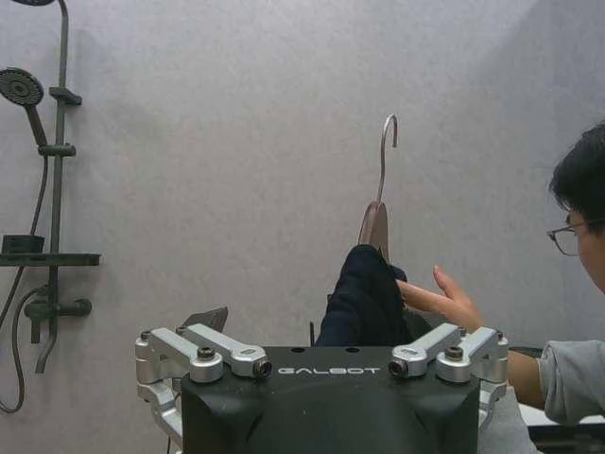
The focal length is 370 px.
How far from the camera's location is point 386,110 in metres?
1.36

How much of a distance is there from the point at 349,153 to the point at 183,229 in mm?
650

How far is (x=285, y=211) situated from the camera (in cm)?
132.4

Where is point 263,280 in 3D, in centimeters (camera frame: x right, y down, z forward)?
(-12.2, 17.6, 130.2)

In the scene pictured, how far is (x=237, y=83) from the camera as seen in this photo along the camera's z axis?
1342 millimetres

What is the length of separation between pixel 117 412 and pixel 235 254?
0.66 m

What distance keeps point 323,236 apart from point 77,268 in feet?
2.80

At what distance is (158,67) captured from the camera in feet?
4.35

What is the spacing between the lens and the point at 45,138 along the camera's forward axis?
47.92 inches

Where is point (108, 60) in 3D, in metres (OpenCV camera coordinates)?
(-0.678, -0.608, 1.316)

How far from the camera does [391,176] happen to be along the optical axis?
1345 mm

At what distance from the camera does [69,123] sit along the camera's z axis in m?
1.29

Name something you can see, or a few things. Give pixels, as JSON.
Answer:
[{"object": "garment", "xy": [364, 301]}]

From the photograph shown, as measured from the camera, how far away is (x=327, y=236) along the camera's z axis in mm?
1329

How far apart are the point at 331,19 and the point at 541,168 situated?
982mm
